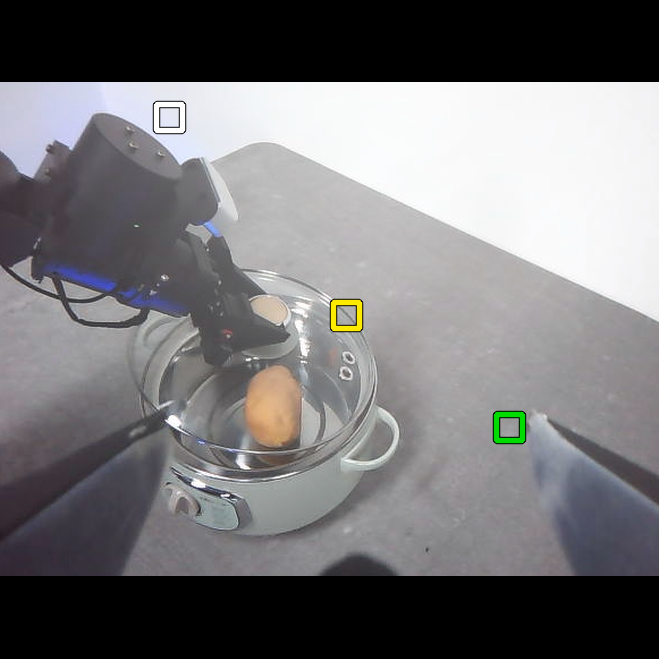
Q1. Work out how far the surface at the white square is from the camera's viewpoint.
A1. about 133.7 cm

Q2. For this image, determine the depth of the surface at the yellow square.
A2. about 57.6 cm

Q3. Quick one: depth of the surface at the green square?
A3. about 64.6 cm

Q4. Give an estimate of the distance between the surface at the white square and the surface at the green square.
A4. about 115.6 cm

